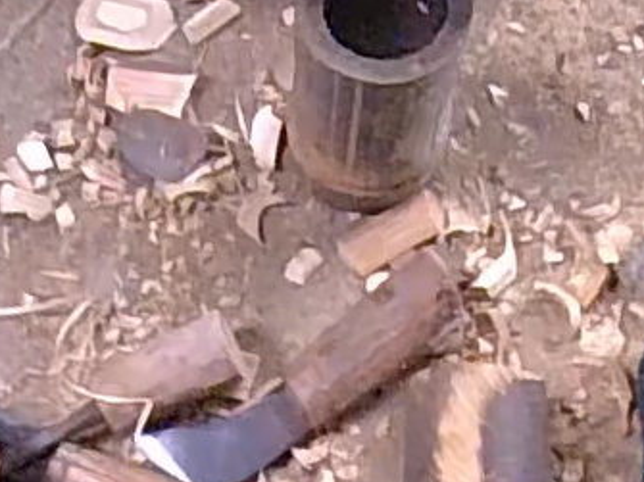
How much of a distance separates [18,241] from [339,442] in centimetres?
22.9

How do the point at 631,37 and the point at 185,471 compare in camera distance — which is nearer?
the point at 185,471

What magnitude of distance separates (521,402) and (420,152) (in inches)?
6.03

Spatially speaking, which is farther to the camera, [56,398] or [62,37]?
[62,37]

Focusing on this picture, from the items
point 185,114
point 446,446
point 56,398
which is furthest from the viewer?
point 185,114

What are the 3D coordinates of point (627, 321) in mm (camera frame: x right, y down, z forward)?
(184, 49, 647)

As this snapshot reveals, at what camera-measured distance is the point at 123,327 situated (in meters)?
0.647

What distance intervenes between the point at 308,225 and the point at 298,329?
0.064 meters

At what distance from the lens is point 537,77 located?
715mm

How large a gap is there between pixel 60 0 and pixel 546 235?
13.93 inches

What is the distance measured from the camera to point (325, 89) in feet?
1.870

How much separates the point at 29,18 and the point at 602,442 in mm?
453

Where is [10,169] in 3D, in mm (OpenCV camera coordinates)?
(-191, -44, 685)

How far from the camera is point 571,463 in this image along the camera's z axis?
2.006 feet

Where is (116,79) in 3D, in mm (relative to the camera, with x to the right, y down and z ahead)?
(-131, -103, 705)

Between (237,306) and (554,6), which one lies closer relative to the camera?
(237,306)

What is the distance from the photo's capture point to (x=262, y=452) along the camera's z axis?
617mm

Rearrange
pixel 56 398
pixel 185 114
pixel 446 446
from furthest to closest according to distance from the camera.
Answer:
pixel 185 114 → pixel 56 398 → pixel 446 446

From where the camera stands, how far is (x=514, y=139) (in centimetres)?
69.6

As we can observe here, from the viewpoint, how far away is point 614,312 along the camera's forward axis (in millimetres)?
649

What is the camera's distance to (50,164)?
2.253 ft

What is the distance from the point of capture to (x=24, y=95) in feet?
2.311

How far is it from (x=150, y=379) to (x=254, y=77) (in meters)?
0.218
